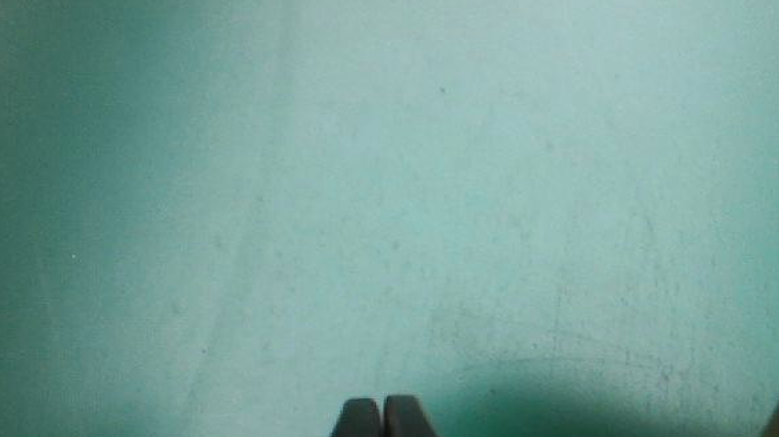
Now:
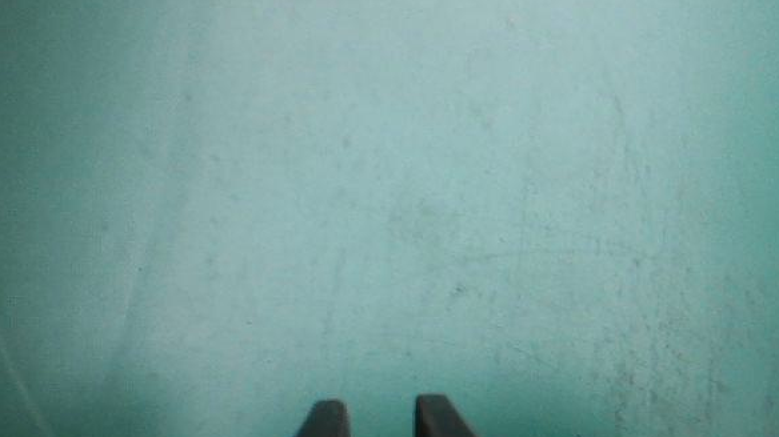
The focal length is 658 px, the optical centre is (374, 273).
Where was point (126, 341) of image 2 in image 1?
[184, 418]
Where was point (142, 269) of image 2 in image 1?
[204, 351]
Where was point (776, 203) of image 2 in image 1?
out of view
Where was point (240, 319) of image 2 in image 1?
[288, 404]
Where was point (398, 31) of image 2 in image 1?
[448, 148]
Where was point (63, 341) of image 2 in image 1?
[129, 414]
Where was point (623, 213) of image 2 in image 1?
[652, 327]
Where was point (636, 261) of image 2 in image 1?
[665, 374]
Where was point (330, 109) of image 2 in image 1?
[383, 215]
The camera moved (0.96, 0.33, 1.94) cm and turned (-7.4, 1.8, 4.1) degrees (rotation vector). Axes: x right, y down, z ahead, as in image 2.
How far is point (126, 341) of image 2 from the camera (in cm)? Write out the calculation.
In image 1: (184, 418)
Lens distortion: small
With the camera's turn undone = (184, 418) rotated by (7.4, -1.8, -4.1) degrees = (173, 346)
Disparity in x = 173 - 126 = 47 px
Pixels from centre = 173 - 374 = -201 px
Depth = (focal length * move right - pixels from centre * move ahead) / disparity = (658 * 0.96 - (-201) * 1.94) / 47 = (631.68 - (-389.94)) / 47 = 1021.62 / 47 = 21.7 cm
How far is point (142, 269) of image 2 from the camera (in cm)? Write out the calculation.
In image 1: (204, 351)
Lens distortion: small
With the camera's turn undone = (204, 351) rotated by (7.4, -1.8, -4.1) degrees = (186, 279)
Disparity in x = 186 - 142 = 44 px
Pixels from centre = 186 - 374 = -188 px
Depth = (focal length * move right - pixels from centre * move ahead) / disparity = (658 * 0.96 - (-188) * 1.94) / 44 = (631.68 - (-364.72)) / 44 = 996.4 / 44 = 22.6 cm
